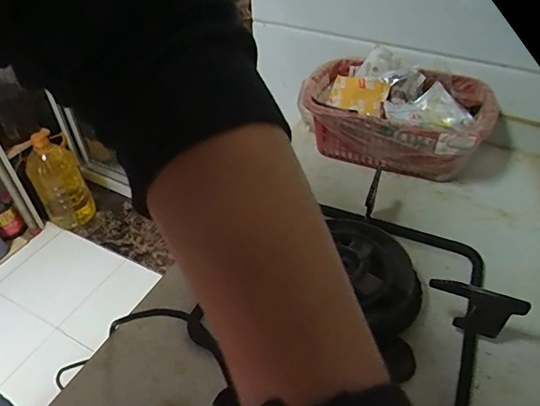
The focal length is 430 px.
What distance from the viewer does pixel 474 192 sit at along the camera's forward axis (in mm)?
499

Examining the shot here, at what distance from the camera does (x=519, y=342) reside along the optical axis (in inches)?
14.33

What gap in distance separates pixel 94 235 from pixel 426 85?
130.8 centimetres

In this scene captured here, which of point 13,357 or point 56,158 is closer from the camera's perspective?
point 13,357

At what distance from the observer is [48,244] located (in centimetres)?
150.4

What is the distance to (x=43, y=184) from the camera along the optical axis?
143.7 centimetres

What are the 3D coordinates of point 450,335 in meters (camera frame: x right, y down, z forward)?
(0.154, 0.113, 0.367)

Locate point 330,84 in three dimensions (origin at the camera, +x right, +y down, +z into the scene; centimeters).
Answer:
(7.8, -15.3, 55.7)

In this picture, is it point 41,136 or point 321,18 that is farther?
point 41,136

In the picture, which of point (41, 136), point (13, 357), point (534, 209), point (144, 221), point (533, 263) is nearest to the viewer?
point (533, 263)

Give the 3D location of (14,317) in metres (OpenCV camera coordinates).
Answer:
(-0.763, 0.340, 1.283)

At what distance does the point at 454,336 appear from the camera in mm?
365

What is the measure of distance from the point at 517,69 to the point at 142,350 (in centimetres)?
50.1

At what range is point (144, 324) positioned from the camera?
0.38 m

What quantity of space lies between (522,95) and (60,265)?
4.594 ft

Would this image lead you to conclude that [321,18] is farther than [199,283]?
Yes

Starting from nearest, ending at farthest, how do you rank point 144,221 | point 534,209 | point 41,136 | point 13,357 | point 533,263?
point 533,263, point 534,209, point 13,357, point 41,136, point 144,221

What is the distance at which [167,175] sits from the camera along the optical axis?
0.614 ft

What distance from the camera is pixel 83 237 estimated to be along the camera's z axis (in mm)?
1512

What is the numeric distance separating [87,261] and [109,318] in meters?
0.27

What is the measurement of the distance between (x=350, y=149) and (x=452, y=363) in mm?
265

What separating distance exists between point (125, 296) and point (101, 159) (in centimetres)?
57.4

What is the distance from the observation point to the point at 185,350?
36.9cm
